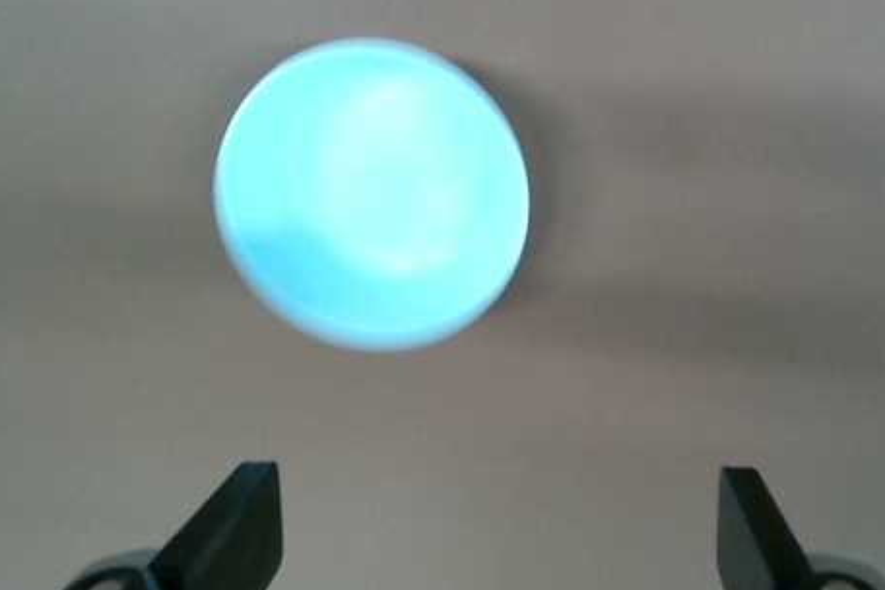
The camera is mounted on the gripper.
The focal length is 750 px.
Determine the physical width of the blue bowl.
1. 191 millimeters
2. 77 millimeters
3. 121 millimeters
4. 49 millimeters
Answer: 3.
